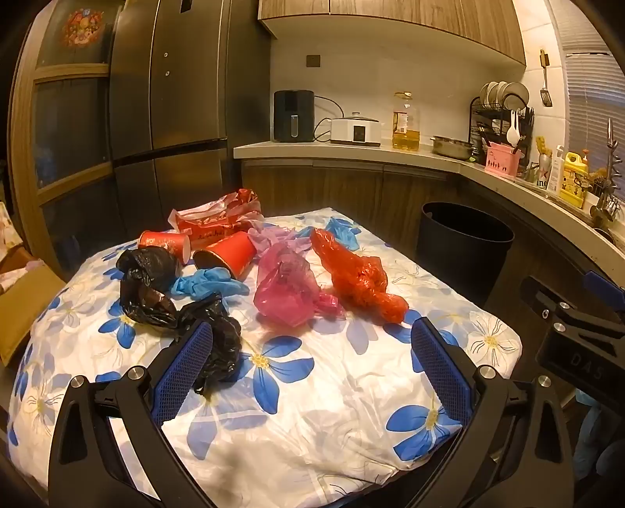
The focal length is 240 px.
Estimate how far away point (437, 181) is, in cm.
91.2
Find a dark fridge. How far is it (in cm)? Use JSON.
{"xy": [168, 117], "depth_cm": 76.7}
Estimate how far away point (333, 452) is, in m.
0.154
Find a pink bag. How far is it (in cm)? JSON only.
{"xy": [287, 289], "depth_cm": 25.2}
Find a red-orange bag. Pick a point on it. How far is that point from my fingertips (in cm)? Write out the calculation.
Where the fingertips would meet: pixel (310, 318), depth ~ 13.1 cm
Red-orange bag: pixel (359, 278), depth ~ 29.8 cm
Forward = object depth - fingertip depth = 29.8 - 13.1 = 16.7 cm
Right of the fingertips ~ 6.1 cm
Down from the fingertips ~ -0.7 cm
Distance = sqrt(forward**2 + right**2 + down**2) = sqrt(16.7**2 + 6.1**2 + (-0.7)**2) = 17.8 cm
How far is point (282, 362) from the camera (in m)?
0.239
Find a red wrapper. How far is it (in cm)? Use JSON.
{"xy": [218, 221], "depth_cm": 42.3}
